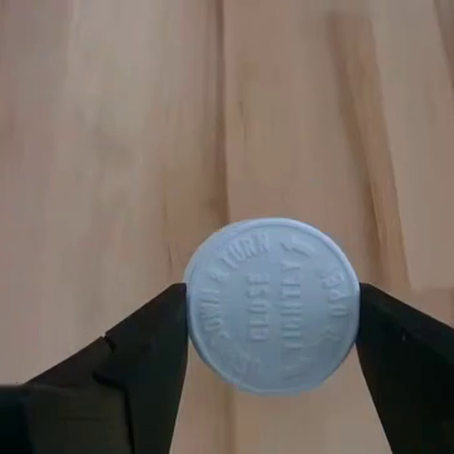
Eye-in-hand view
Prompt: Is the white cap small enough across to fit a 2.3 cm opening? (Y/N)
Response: N.

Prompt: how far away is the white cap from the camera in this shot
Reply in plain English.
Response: Depth: 9.5 cm.

